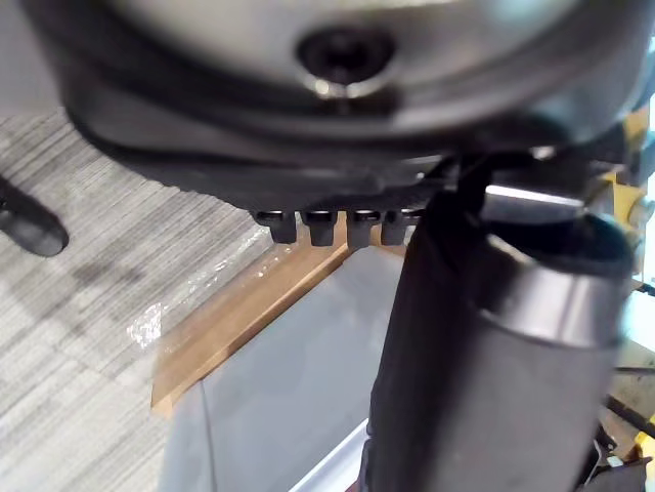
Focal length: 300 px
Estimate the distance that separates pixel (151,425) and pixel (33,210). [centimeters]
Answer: 63.2
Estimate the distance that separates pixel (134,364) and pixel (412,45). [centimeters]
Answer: 91.5
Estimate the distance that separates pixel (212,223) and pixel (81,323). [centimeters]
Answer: 34.4
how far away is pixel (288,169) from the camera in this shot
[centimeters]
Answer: 5.5
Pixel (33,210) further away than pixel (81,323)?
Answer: no
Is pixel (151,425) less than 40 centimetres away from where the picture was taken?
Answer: no
